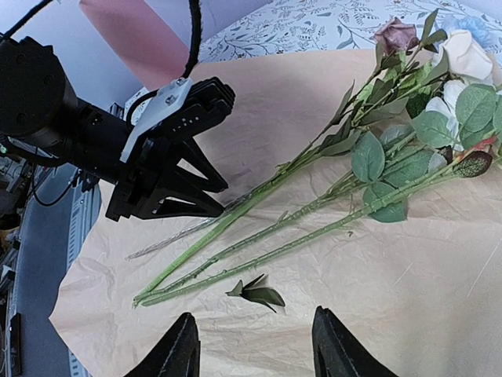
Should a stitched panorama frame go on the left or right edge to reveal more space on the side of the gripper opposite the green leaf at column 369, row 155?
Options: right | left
left
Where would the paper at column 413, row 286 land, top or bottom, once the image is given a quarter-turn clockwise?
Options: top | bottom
bottom
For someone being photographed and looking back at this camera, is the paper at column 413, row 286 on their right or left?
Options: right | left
left
